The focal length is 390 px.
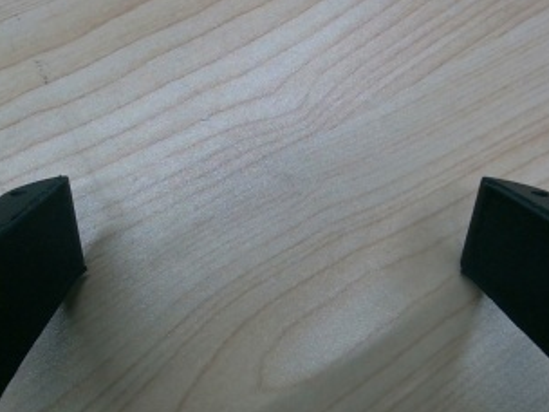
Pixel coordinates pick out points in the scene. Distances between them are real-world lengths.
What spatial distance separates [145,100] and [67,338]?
0.223ft

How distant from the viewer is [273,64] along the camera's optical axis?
12.1cm

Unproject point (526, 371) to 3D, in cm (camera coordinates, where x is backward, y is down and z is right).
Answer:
(-9.7, 3.9, 6.0)

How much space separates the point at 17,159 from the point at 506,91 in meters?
0.146

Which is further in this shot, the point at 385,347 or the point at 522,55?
the point at 522,55

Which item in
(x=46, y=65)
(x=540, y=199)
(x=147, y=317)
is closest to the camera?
(x=540, y=199)

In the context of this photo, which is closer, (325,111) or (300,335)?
(300,335)

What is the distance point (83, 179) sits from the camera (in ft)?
0.339

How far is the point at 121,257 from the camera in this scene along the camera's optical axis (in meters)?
0.097

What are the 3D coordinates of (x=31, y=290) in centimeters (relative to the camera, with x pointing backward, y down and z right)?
(-6.6, 1.5, -4.3)

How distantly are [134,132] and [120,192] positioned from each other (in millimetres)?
18

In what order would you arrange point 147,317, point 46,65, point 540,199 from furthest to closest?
1. point 46,65
2. point 147,317
3. point 540,199

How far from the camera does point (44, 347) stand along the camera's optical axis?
0.089m

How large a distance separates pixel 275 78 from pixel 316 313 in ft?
0.229

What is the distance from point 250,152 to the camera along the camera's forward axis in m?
0.110

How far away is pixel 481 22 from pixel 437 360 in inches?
4.27

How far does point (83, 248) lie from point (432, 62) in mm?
117

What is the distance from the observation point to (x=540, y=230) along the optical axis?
0.070m

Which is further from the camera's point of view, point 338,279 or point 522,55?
point 522,55

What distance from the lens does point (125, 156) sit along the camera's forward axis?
4.20 inches

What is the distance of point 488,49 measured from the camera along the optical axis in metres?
0.130

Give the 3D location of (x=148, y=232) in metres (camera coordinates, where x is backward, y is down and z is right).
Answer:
(-0.100, 0.007, -0.033)

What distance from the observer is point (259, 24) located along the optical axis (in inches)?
4.97
